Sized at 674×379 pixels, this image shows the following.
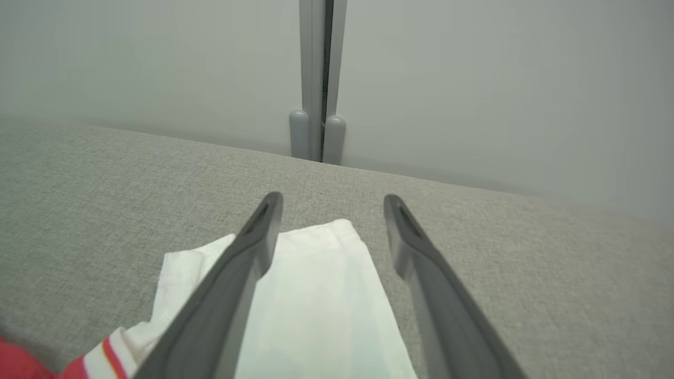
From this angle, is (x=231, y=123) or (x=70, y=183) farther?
(x=231, y=123)

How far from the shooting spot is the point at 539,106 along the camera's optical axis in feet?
1.296

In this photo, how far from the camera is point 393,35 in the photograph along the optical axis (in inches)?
14.25

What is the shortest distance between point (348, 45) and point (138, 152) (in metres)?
0.309

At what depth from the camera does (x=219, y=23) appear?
38.7 centimetres

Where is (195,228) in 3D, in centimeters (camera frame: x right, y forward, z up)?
(-9.3, 17.0, -2.8)

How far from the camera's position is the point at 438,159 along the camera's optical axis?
50.8 centimetres

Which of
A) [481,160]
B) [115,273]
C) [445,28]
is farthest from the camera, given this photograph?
[481,160]

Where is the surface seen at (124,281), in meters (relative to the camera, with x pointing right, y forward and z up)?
(-0.119, 0.141, -0.054)

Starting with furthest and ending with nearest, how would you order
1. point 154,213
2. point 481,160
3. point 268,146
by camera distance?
point 268,146, point 481,160, point 154,213

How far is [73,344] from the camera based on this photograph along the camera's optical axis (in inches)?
4.58

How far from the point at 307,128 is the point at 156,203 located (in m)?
0.352

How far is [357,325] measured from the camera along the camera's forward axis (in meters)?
0.138

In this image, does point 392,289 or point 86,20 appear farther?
point 86,20

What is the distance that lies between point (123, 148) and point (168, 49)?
0.984ft

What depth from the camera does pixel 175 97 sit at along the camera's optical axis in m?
0.503

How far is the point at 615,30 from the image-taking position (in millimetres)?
304

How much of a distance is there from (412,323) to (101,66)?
671mm

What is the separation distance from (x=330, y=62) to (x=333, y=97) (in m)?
0.060

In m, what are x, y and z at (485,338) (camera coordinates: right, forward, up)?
(0.033, 0.056, -0.034)

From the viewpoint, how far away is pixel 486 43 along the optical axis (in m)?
0.347

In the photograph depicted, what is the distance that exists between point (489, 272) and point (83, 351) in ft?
0.763
